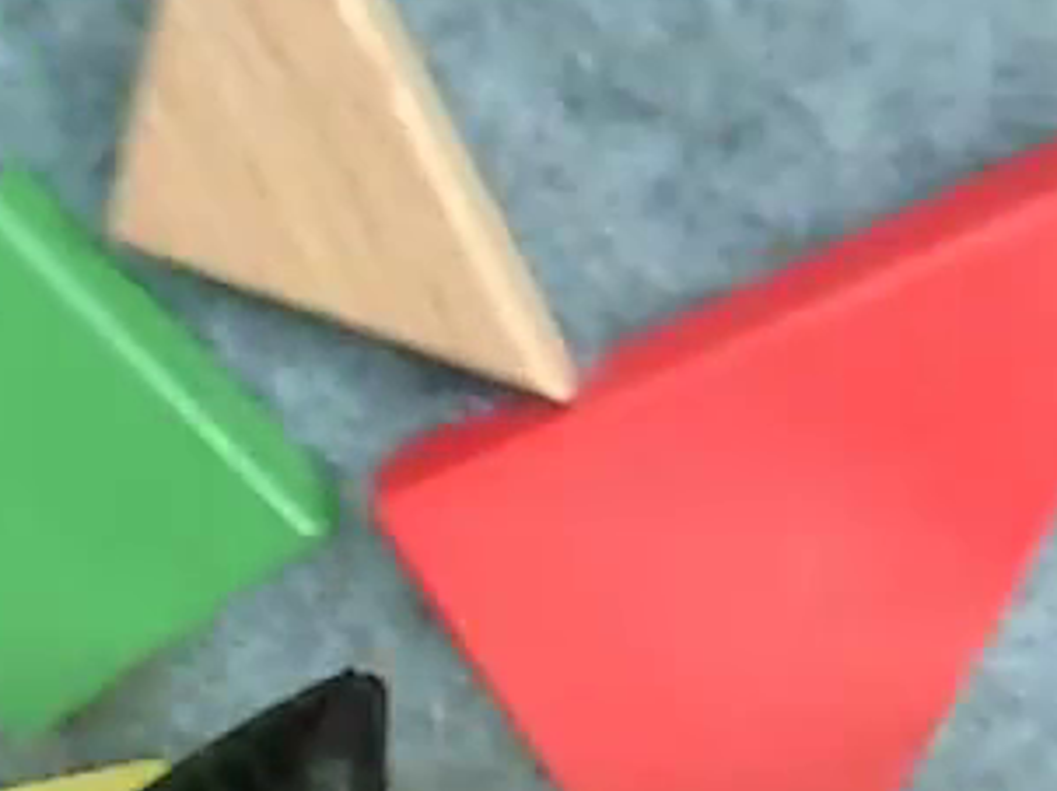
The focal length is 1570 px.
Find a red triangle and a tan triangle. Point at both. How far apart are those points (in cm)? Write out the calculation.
Red triangle: pixel (806, 463), depth ≈ 11.5 cm
Tan triangle: pixel (295, 124), depth ≈ 10.5 cm
Offset in the image plane ≈ 4.3 cm
Depth offset = 11.5 - 10.5 = 1.0 cm
Total distance = sqrt(offset in the image plane^2 + depth offset^2) = sqrt(4.3^2 + 1.0^2) = 4.4 cm
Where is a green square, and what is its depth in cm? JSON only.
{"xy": [15, 456], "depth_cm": 11.9}
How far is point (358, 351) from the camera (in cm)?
12.2
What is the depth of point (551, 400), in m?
0.118
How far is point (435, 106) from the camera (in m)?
0.108
